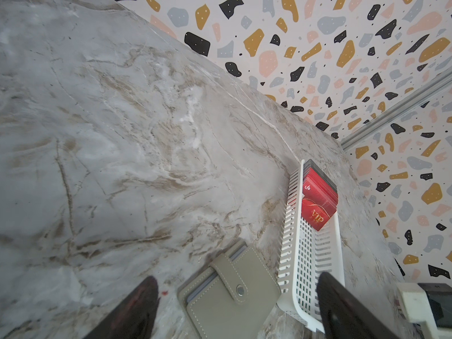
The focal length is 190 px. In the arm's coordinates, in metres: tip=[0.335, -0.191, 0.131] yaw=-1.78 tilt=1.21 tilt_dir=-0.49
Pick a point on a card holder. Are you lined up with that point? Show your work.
Card holder: pixel (227, 302)
Spot straight below the gripper: (160, 305)
Offset right in the image ~ 0.066 m
Offset up in the image ~ 0.005 m
Image right, in the arm's axes = (cos(yaw), sin(yaw)) = (cos(-1.78), sin(-1.78)) = (-0.208, -0.978)
Image up, in the arm's axes = (-sin(yaw), cos(yaw)) = (0.978, -0.208)
Move = offset right * image right + offset up * image up = 0.066 * (-0.208, -0.978) + 0.005 * (0.978, -0.208) = (-0.009, -0.066) m
Target = tip + move = (0.335, -0.191) + (-0.009, -0.066) = (0.326, -0.257) m
Length of the move = sqrt((-0.009)**2 + (-0.066)**2) = 0.067 m
Lined up (within 0.02 m)? 0.067 >= 0.02, so no
